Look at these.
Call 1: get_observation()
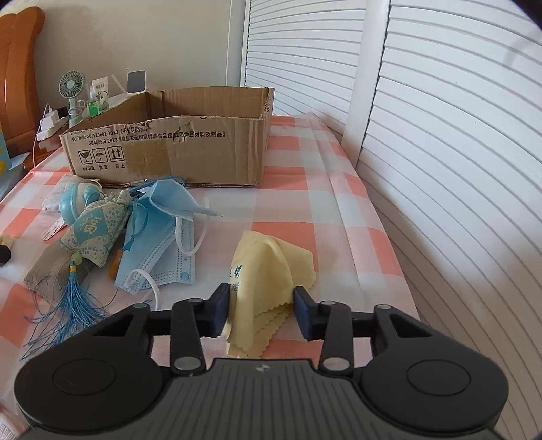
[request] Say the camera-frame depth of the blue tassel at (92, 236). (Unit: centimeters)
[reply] ~16.3 cm.
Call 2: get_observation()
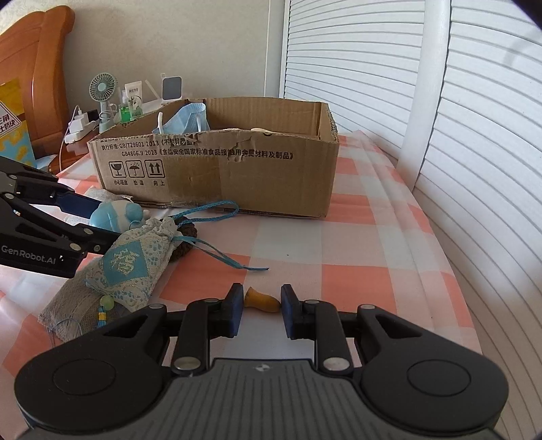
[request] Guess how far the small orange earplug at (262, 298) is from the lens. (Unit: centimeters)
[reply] ~15.8 cm.
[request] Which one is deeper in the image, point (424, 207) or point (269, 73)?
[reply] Point (269, 73).
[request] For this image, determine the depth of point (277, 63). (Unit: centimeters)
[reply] ~86.0 cm.
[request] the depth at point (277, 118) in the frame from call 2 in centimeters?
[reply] ~40.3 cm.
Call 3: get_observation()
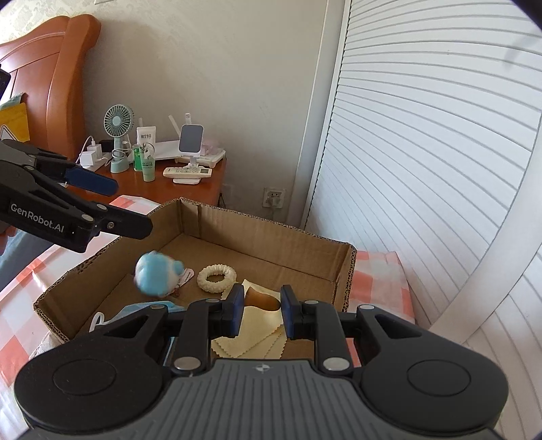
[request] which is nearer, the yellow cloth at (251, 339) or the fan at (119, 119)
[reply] The yellow cloth.
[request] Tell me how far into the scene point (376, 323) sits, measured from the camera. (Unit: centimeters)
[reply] ~7.5 cm.
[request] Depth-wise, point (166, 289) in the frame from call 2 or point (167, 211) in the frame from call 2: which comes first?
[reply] Point (166, 289) in the frame from call 2.
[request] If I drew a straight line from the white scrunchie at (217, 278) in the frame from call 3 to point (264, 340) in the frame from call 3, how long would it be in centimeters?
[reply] ~10.6 cm.
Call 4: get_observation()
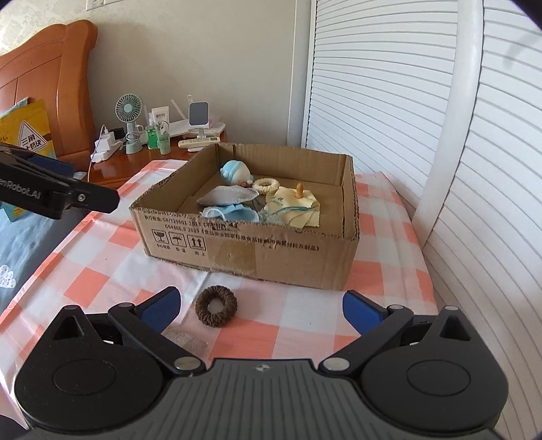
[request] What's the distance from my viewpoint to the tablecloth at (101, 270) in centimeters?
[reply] ~29.0 cm.
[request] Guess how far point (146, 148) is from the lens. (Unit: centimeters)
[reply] ~79.3 cm.
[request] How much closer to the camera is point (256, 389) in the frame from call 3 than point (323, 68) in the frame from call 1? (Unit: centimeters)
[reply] 41.0 cm.
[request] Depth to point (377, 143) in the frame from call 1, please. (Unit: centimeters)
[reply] ~34.5 cm.
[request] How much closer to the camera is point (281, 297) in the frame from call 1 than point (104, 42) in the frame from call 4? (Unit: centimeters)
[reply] 49.8 cm.
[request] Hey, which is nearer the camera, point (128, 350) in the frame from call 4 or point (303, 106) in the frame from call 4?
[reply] Point (128, 350) in the frame from call 4.
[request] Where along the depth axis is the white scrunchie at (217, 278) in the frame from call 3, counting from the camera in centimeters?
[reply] ~30.5 cm.
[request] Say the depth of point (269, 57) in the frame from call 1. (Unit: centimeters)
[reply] ~67.0 cm.
